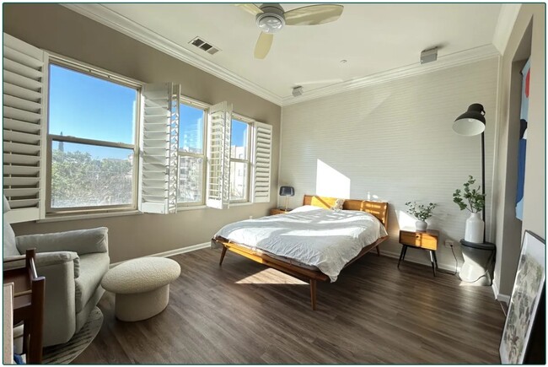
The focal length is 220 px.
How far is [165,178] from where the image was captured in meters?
2.97

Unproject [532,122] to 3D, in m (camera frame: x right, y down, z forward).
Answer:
(1.83, -0.43, 1.54)

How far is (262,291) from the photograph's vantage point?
2447 millimetres

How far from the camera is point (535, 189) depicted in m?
1.42

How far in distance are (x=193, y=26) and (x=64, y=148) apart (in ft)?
7.02

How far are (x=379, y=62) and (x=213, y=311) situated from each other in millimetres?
4063

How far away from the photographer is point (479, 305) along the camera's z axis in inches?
88.9

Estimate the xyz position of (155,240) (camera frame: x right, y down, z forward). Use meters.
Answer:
(-1.76, 0.84, 3.22)

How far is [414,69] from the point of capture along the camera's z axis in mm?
3480

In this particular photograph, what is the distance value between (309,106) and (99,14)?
3.62 m

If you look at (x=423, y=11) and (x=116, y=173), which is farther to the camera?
(x=116, y=173)

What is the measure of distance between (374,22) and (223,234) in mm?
3206

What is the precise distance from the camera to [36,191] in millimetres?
2168

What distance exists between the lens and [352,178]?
415 centimetres

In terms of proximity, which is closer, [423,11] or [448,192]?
[423,11]

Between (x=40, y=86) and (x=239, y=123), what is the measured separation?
2879 mm

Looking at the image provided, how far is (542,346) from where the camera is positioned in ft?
3.64

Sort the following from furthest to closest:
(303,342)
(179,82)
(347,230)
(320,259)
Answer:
(179,82)
(347,230)
(320,259)
(303,342)

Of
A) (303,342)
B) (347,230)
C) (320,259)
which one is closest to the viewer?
(303,342)

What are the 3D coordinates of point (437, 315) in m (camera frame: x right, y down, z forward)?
(1.56, 1.26, 2.07)

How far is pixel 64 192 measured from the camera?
99.4 inches

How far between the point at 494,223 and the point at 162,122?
4.65 metres

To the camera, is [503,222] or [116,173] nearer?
[503,222]
